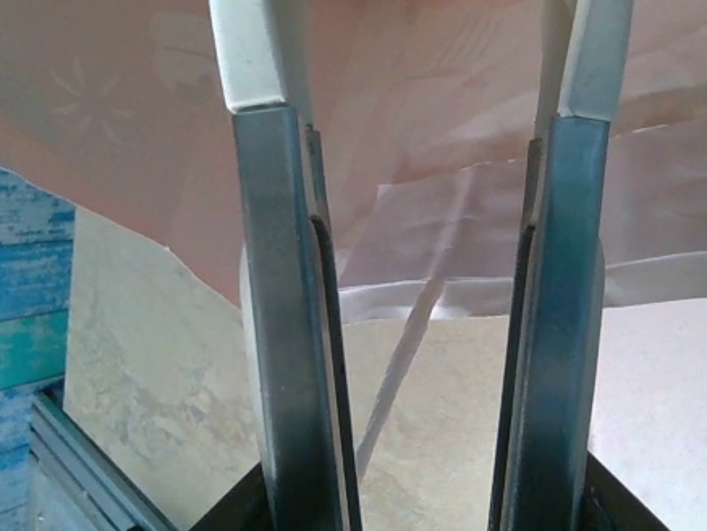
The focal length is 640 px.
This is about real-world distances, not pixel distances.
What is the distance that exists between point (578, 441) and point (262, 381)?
0.04 meters

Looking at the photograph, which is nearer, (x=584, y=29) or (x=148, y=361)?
(x=584, y=29)

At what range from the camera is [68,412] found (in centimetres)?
66.7

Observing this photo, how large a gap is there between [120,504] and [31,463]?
0.20 metres

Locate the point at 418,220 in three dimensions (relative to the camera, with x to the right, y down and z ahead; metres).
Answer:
(0.033, -0.022, 0.314)

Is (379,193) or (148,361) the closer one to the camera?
(379,193)

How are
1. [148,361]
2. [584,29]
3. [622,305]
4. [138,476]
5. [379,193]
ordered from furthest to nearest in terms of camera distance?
[138,476], [148,361], [379,193], [622,305], [584,29]

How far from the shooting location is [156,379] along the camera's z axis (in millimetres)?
540

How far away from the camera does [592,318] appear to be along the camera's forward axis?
7.6cm

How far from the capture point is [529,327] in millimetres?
77

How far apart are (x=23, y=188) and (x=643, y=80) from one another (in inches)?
22.99

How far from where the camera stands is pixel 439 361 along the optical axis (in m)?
0.34

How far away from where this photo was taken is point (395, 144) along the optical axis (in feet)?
1.03

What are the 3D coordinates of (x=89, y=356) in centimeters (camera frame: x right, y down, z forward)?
(-24.6, 8.6, 62.0)

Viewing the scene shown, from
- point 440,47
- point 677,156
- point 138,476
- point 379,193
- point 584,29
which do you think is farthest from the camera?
point 138,476

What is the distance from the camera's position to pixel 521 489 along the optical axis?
7.4 centimetres

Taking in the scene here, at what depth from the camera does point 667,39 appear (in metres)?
0.23

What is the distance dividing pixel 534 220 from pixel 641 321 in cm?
20.1

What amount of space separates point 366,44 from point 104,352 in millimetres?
414

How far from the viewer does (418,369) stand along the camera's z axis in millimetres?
345

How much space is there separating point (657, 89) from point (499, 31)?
0.08 m

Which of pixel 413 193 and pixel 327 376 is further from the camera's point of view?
pixel 413 193

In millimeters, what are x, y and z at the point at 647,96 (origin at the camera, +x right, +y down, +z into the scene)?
(115, -66, 238)
